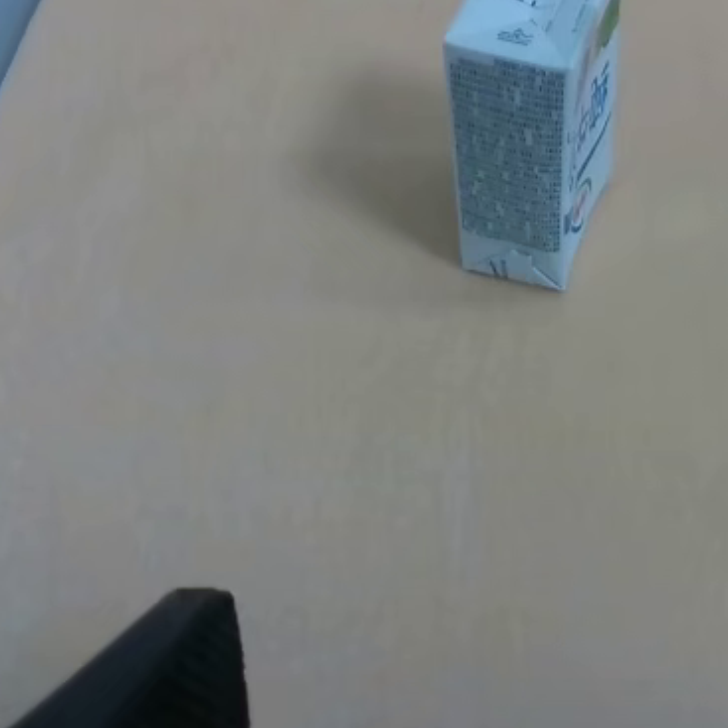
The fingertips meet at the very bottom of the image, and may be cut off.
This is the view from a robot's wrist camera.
What offset, measured in the gripper's frame, separates the fingertips from the milk carton at pixel (534,34) (cm)? Reply in plain English. -> To get to the milk carton at pixel (534,34): 0 cm to the left, 4 cm up and 24 cm forward.
